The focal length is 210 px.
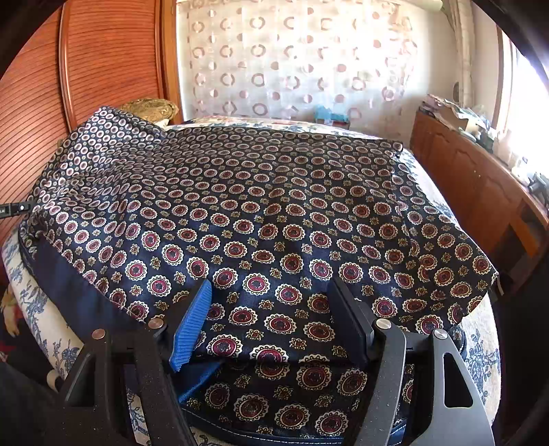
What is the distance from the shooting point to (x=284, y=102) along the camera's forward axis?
5.847ft

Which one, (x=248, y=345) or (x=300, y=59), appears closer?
(x=248, y=345)

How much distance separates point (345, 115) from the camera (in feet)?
5.62

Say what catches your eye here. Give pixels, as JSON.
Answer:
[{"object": "wooden dresser", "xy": [473, 185]}]

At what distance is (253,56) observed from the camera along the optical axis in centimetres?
150.6

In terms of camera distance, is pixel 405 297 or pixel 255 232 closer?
pixel 405 297

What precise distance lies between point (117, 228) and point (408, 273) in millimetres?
222

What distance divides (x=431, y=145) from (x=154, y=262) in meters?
1.98

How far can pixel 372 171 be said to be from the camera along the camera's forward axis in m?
0.21

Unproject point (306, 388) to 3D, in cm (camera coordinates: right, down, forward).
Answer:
(1.7, 7.2, 7.2)

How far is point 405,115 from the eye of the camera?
1512mm

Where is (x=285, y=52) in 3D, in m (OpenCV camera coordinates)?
(0.155, -1.598, 1.433)

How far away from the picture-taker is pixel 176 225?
0.491 feet

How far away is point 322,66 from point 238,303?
6.862 feet

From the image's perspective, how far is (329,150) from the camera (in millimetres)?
246

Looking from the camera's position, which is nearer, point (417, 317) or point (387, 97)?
point (417, 317)

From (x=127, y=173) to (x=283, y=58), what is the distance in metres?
1.98

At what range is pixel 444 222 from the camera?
0.420 feet
